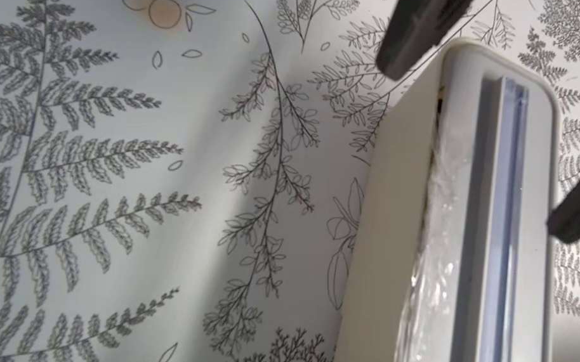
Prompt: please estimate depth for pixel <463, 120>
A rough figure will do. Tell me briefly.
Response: Somewhere near 13cm.

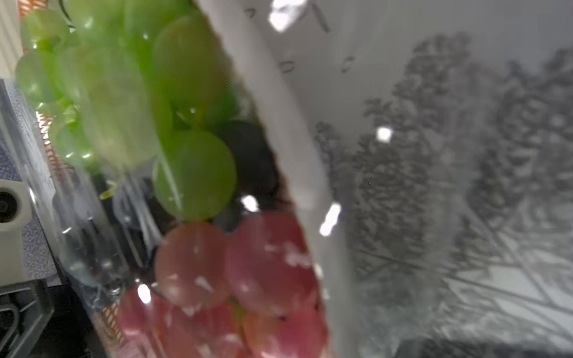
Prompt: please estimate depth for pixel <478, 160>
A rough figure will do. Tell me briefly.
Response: Somewhere near 8cm.

